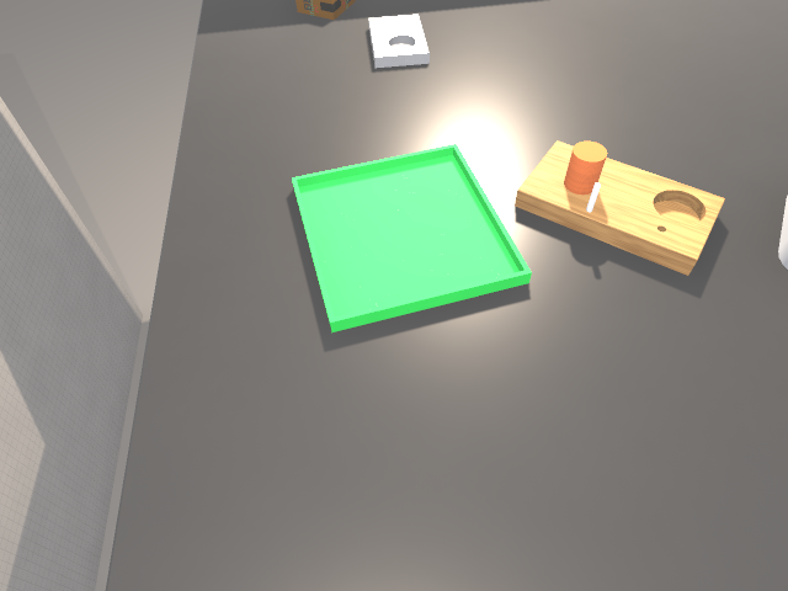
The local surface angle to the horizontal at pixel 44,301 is 90°.
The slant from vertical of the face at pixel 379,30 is 90°.
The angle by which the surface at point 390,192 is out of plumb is 90°.
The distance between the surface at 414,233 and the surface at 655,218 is 16.6 cm.
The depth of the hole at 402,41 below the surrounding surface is 0.7 cm.
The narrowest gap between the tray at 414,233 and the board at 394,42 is 14.3 cm.
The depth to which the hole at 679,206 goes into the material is 1.0 cm.
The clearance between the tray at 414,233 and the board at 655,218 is 2.1 cm.
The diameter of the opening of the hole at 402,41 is 2.7 cm.
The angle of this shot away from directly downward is 38°.
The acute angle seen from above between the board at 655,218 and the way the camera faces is 54°.
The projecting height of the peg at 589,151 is 2.9 cm.
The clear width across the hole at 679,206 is 3.5 cm.
